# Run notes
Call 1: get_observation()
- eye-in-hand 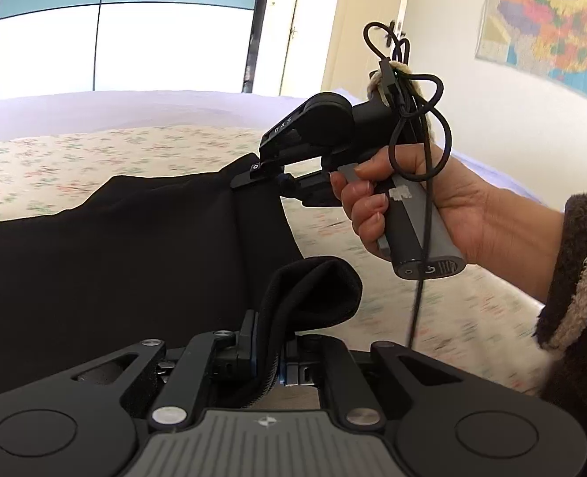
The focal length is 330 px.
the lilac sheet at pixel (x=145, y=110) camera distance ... 0.74 m
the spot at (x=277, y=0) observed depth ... 2.65 m
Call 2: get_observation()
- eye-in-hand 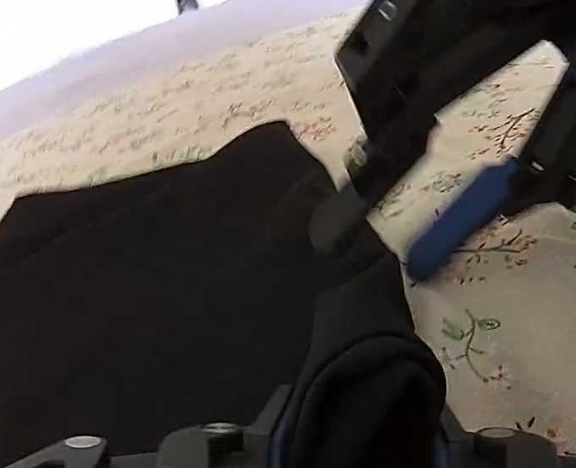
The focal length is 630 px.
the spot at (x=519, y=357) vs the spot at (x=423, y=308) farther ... the spot at (x=423, y=308)
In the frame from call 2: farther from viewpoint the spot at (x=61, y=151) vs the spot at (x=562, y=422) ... the spot at (x=61, y=151)
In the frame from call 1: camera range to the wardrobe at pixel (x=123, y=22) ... 1.31 m
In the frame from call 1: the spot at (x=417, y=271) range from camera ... 0.21 m
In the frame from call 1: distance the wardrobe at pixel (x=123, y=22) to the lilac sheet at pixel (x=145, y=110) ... 1.15 m
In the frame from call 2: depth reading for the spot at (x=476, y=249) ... 0.23 m
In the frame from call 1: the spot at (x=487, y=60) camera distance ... 1.28 m
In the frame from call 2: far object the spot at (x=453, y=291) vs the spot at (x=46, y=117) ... the spot at (x=46, y=117)
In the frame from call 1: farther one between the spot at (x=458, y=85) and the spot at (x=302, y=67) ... the spot at (x=302, y=67)
